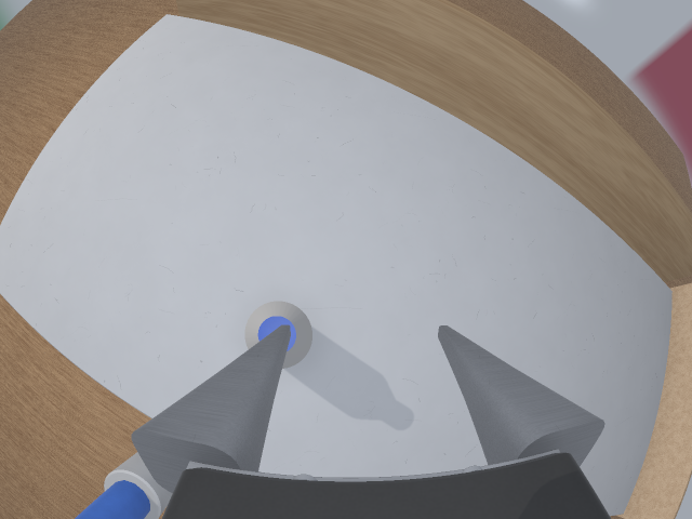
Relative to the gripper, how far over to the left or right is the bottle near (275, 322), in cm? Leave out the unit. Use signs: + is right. -6.3
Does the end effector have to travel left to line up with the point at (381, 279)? No.
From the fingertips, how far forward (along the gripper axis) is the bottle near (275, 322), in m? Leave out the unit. 0.096
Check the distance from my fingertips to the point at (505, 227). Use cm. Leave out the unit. 44.4
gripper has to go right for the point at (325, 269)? No.
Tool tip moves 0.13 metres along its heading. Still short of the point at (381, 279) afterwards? Yes.
